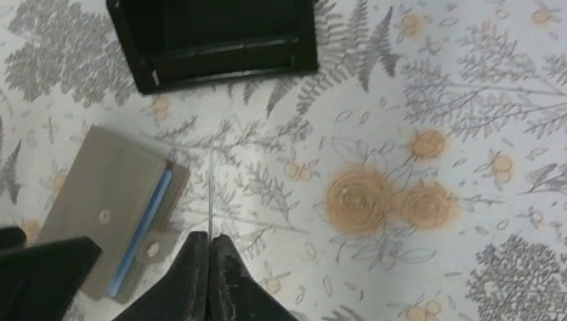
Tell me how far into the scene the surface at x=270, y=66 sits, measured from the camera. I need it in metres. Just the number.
0.335
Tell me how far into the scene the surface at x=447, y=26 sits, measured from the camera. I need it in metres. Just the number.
0.360
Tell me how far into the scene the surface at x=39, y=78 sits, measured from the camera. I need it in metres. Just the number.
0.388
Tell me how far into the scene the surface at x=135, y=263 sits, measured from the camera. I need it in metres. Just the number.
0.350
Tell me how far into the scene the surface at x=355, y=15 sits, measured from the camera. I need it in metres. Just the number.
0.368
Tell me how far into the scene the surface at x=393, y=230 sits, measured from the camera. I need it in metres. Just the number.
0.339
